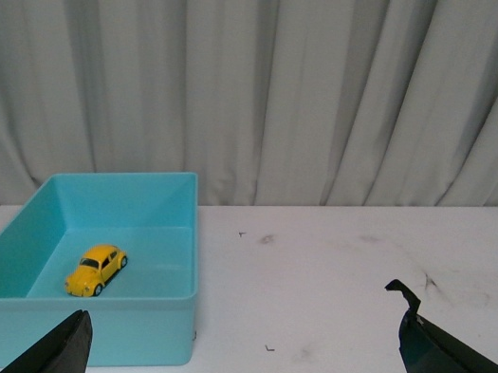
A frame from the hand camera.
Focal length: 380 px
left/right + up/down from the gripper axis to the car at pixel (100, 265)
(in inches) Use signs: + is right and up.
(-5.6, -8.3)
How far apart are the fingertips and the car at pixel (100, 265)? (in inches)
16.2
